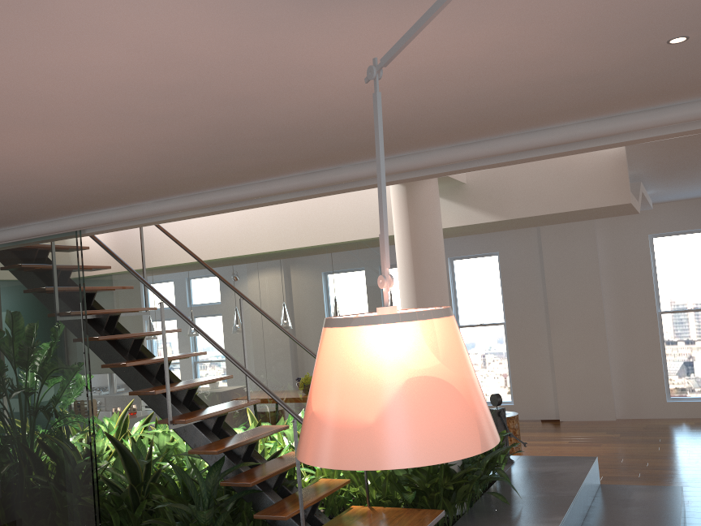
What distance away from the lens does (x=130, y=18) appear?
147cm

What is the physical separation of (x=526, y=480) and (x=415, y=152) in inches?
124

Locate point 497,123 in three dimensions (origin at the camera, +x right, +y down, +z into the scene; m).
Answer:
(0.54, -0.51, 2.67)

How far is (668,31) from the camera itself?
185 centimetres

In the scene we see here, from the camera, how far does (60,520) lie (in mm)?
3990

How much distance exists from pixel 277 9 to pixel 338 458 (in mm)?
922

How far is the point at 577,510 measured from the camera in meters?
4.72

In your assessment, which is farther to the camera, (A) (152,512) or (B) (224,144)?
(A) (152,512)

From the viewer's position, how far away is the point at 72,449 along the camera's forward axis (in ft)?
13.0

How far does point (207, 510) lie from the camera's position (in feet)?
12.6

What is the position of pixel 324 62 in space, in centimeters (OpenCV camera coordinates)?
(-7, -51, 185)

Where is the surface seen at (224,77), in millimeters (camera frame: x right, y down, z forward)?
(-331, -486, 1884)

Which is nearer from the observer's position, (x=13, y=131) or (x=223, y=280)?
(x=13, y=131)

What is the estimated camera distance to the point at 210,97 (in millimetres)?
2042

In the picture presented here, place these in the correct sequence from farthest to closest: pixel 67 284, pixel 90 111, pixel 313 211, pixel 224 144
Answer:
pixel 313 211 → pixel 67 284 → pixel 224 144 → pixel 90 111

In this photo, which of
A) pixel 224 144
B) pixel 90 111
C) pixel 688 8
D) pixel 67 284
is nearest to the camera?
pixel 688 8

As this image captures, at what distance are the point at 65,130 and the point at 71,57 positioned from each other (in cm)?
64

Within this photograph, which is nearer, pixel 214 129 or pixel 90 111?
pixel 90 111

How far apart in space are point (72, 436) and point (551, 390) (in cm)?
723

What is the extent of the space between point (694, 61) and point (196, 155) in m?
1.70

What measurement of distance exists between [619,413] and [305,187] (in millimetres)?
7506

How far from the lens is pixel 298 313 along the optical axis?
619 cm

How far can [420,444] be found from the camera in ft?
3.62
